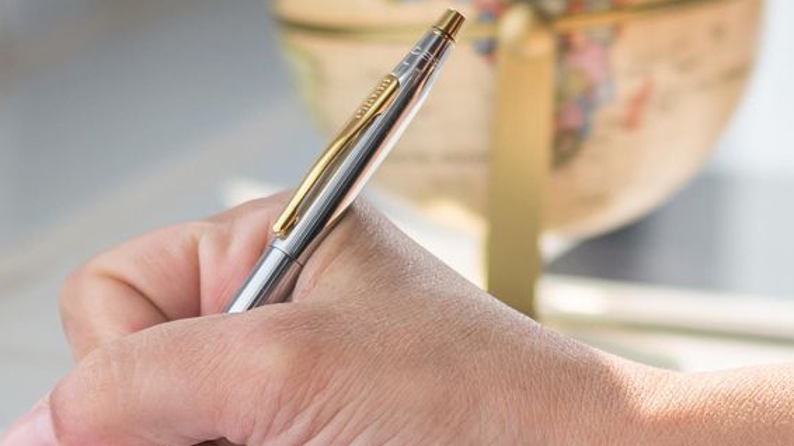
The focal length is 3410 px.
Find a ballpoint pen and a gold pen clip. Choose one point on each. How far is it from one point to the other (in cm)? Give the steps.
Ballpoint pen: at (260, 288), depth ≈ 60.2 cm
Gold pen clip: at (335, 153), depth ≈ 60.2 cm
Gap across the image ≈ 2.7 cm
Depth gap = 60.2 − 60.2 = 0.0 cm
Distance = √(gap across the image² + depth gap²) = √(2.7² + 0.0²) = 2.7 cm
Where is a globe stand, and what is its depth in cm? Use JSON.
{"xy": [521, 156], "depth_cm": 75.1}
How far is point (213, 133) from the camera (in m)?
0.99
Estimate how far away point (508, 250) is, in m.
0.77
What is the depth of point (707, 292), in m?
0.82
